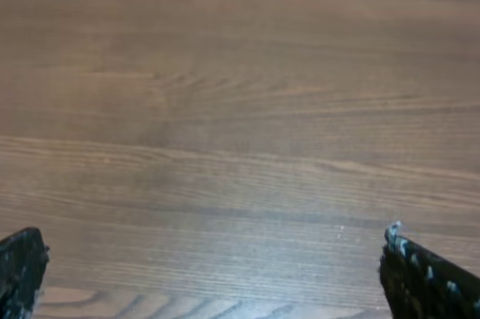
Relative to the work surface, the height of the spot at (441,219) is 0.000 m.
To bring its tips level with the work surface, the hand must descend 0.257 m.
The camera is 0.354 m above the work surface.
